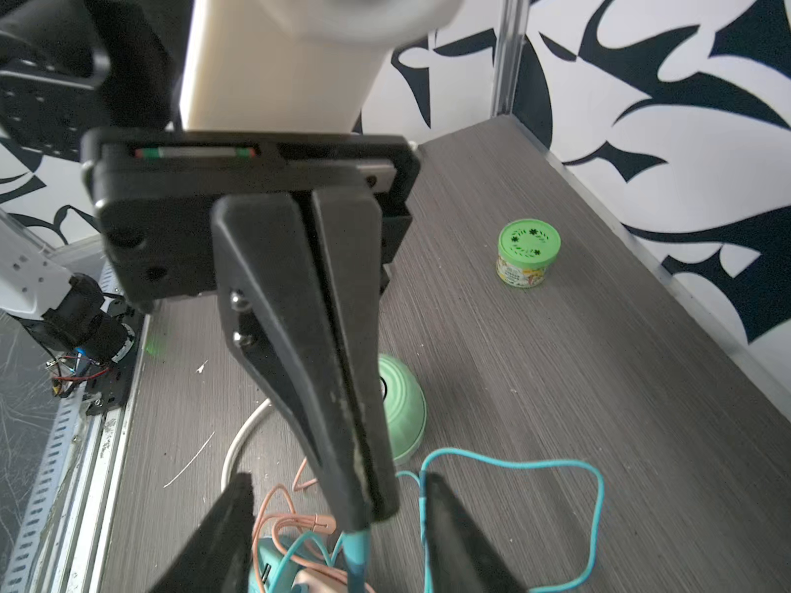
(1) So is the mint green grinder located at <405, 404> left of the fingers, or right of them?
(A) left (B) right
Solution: B
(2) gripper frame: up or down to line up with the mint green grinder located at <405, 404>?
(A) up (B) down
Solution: B
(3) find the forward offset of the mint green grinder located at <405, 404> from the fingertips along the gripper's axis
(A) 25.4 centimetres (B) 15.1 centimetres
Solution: B
